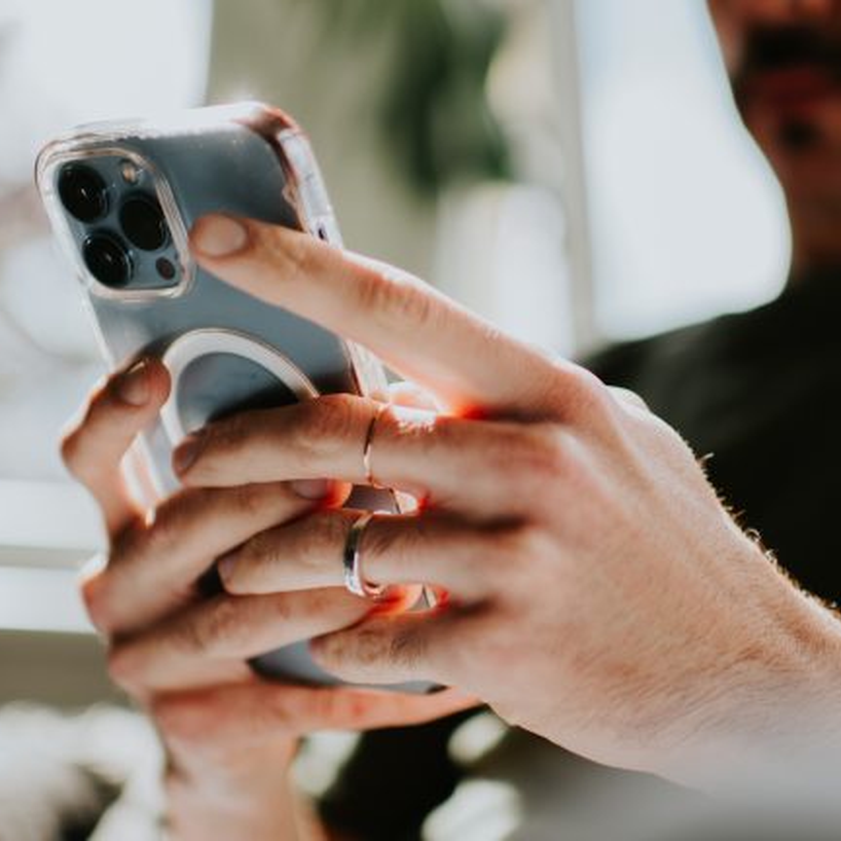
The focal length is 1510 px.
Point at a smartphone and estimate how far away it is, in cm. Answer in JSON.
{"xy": [183, 302], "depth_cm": 35.6}
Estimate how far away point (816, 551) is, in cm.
49.8
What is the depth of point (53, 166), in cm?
34.0
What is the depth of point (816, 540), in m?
0.50
